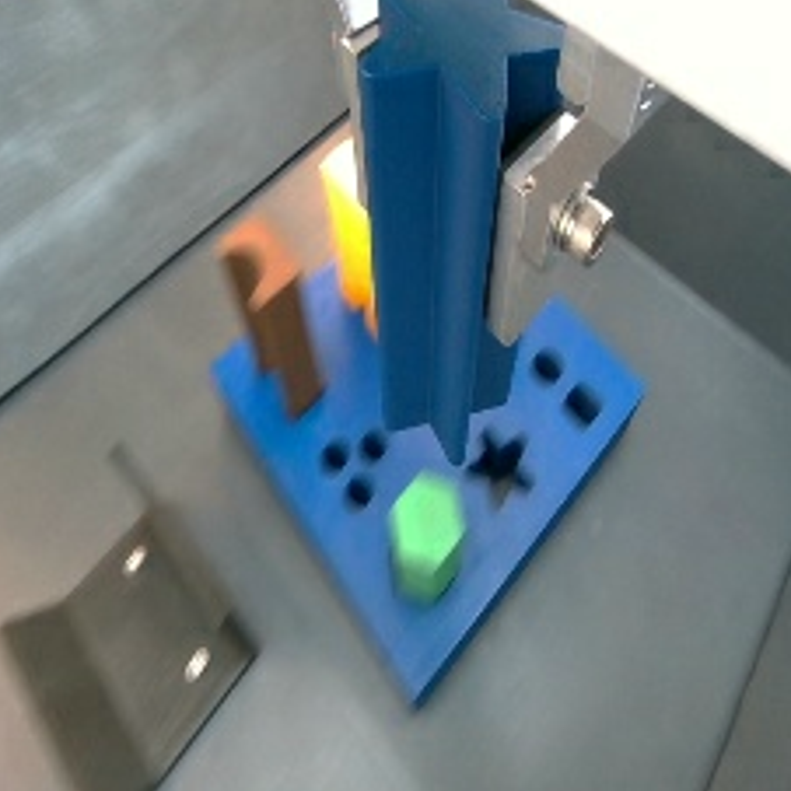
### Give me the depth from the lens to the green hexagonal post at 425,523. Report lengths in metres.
Roughly 0.301 metres.

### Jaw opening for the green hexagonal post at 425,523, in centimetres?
Roughly 4.0 centimetres.

